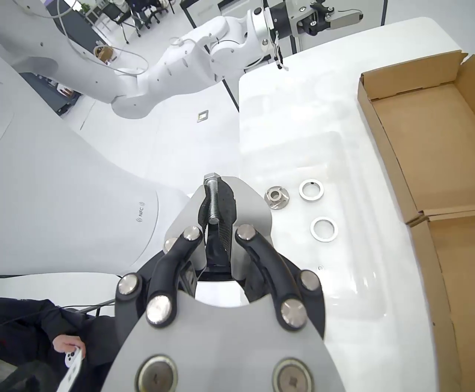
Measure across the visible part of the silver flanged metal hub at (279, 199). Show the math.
True span ~ 5.3 cm
Opposite edges: (270, 187), (284, 207)
Span in the image = sqrt((284 - 270)**2 + (207 - 187)**2) = 24 px
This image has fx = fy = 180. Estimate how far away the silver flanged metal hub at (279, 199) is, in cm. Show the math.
Distance = focal length * true span / span in the image = 180 * 5.3 / 24 = 39.8 cm
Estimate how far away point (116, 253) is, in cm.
29.6
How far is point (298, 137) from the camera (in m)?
0.451
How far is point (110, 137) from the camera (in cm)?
221.2
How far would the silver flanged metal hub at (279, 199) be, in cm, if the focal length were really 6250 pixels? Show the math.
Distance = focal length * true span / span in the image = 6250 * 5.3 / 24 = 1380.2 cm
